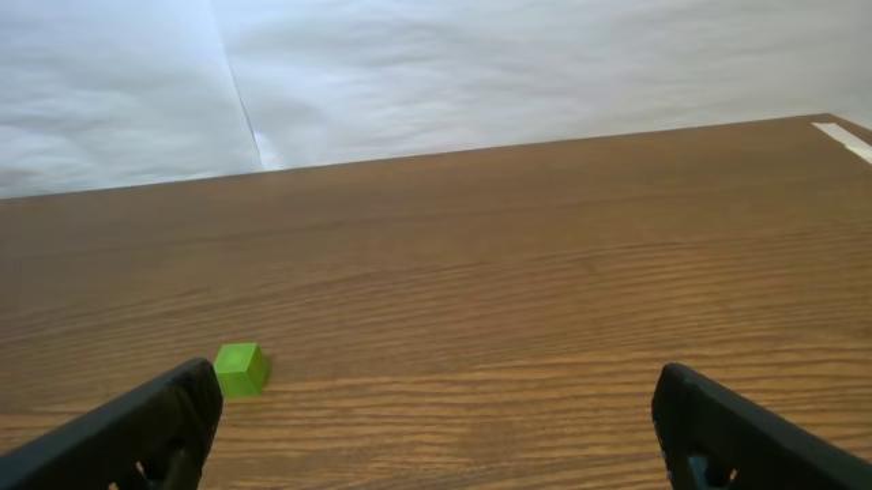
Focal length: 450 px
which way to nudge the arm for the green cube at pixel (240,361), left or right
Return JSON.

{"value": "left"}

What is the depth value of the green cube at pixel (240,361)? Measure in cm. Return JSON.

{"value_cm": 30.1}

